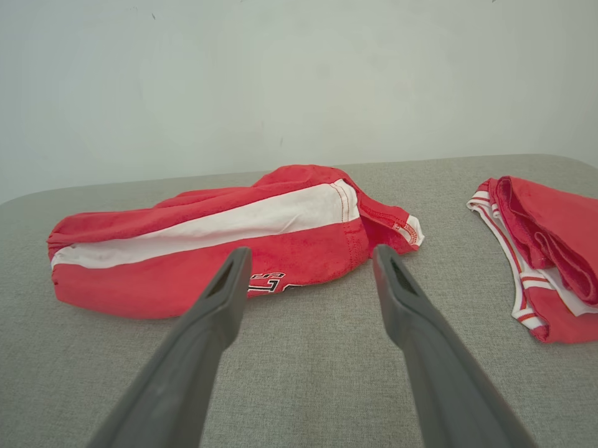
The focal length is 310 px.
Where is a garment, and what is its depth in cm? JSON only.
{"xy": [138, 259], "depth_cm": 27.5}
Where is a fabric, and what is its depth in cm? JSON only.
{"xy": [36, 359], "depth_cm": 24.4}
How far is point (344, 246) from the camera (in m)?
0.256
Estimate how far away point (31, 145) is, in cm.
67.9
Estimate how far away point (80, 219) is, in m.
0.293
